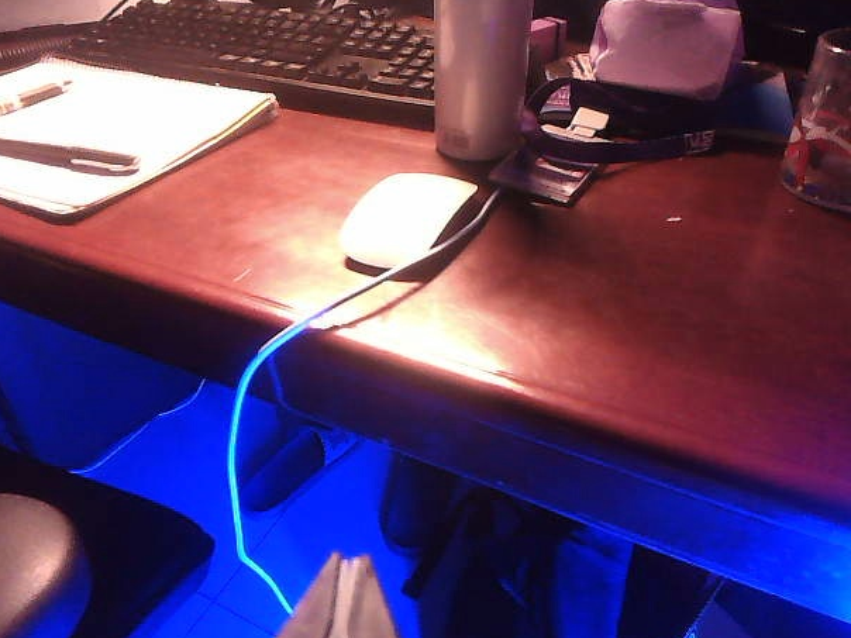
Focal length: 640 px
> Is the spot seen at 14,569 found on the right side of the jaws from the camera's view? Yes or no?
No
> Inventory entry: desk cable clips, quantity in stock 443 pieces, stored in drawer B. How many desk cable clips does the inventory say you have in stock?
443 pieces
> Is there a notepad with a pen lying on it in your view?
Yes, there is.
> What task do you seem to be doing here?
I seem to be handling or routing a thin cable that hangs over the edge of a desk.
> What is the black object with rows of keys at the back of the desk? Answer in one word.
Keyboard
